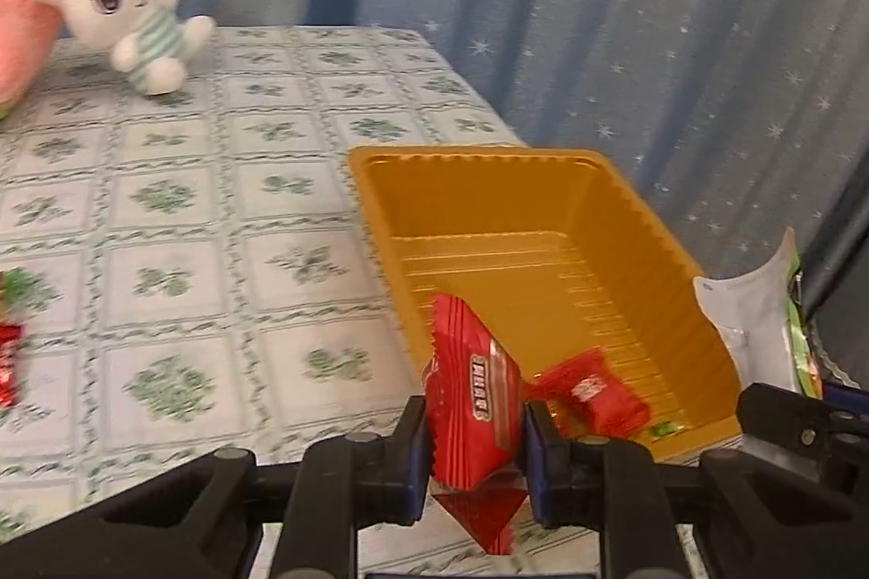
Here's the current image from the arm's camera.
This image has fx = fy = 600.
[request] If the red snack packet seen at (472, 377) were nudged slightly to the right from the camera's view, would the red snack packet seen at (472, 377) and the white bunny plush end up closer together or further apart?
[reply] further apart
[request] For the white bunny plush to come late in a sideways sweep across the picture, which side should the sweep start on, right or left?
[reply] right
[request] If this were one lens of a stereo pair, which would show the smaller disparity between left and right images: the red snack packet seen at (472, 377) or the white bunny plush?
[reply] the white bunny plush
[request] Which border of the image, left or right, is nearer to the floral checked cloth seen at (205, 300)?
[reply] left
